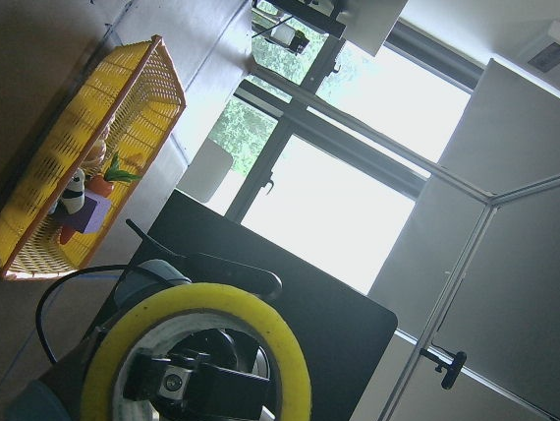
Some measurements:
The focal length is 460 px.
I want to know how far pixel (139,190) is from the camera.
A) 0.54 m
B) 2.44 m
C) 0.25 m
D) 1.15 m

D

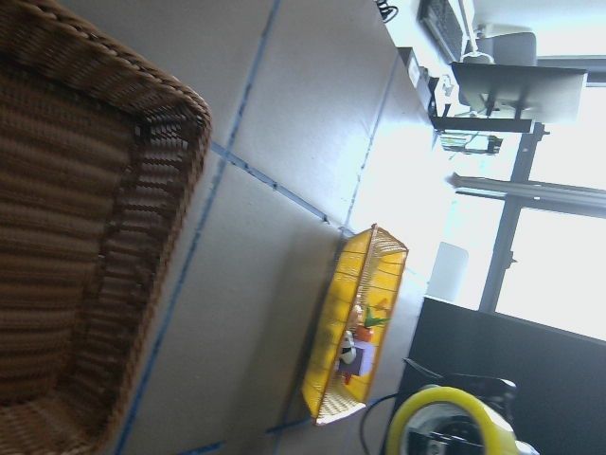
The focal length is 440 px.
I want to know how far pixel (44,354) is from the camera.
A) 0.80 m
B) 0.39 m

B

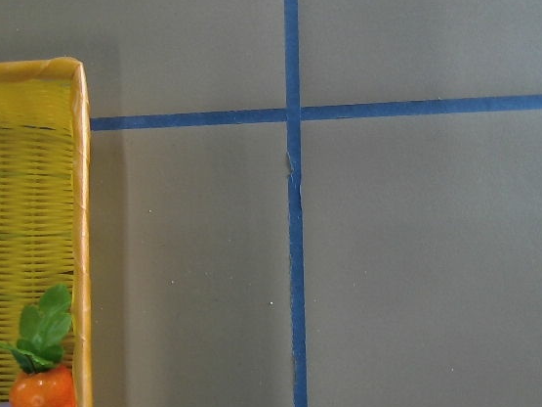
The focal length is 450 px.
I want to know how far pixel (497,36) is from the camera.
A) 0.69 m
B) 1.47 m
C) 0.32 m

C

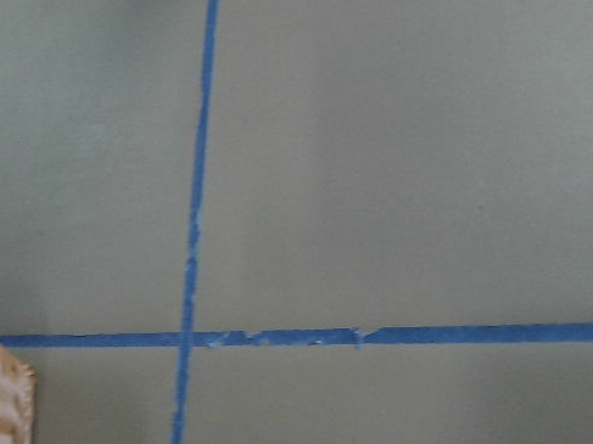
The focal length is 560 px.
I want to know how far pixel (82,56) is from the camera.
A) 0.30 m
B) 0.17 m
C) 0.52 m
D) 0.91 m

C

